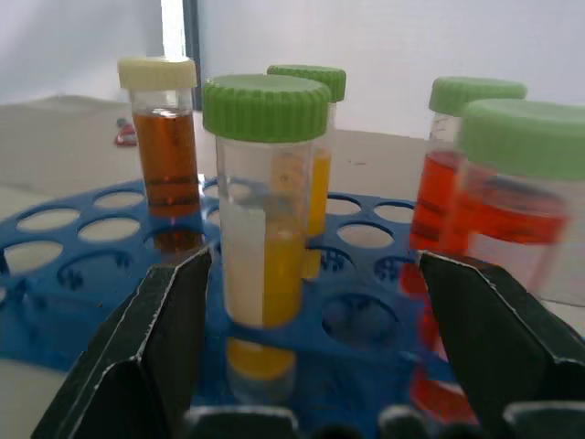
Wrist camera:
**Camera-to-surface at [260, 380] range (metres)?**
0.140

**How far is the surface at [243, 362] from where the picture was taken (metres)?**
0.137

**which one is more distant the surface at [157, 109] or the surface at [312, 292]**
surface at [157, 109]

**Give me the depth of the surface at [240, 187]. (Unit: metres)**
0.106

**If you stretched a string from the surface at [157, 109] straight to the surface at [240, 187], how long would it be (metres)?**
0.091

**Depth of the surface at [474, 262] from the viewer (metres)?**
0.081

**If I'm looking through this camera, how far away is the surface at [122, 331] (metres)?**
0.060

